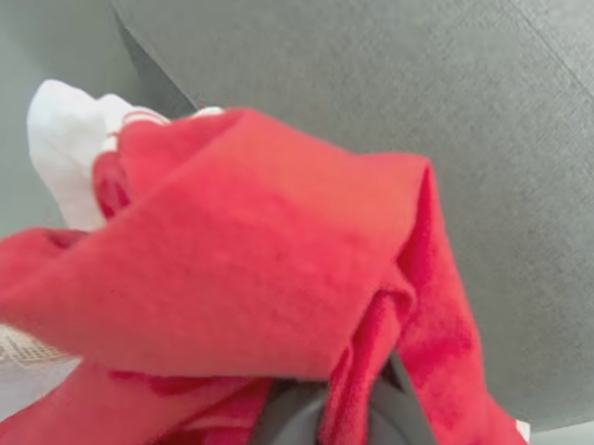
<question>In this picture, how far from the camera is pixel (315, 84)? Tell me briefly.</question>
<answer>Somewhere near 332 mm.</answer>
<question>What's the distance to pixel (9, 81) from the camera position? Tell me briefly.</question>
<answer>Maybe 492 mm.</answer>
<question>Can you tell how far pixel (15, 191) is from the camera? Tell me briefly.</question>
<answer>Approximately 435 mm.</answer>
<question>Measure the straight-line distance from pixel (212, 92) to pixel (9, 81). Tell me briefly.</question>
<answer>Around 231 mm.</answer>
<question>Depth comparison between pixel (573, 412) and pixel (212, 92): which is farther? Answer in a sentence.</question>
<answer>I think pixel (212, 92).</answer>
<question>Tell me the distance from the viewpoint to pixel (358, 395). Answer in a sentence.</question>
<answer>It's roughly 76 mm from the lens.</answer>
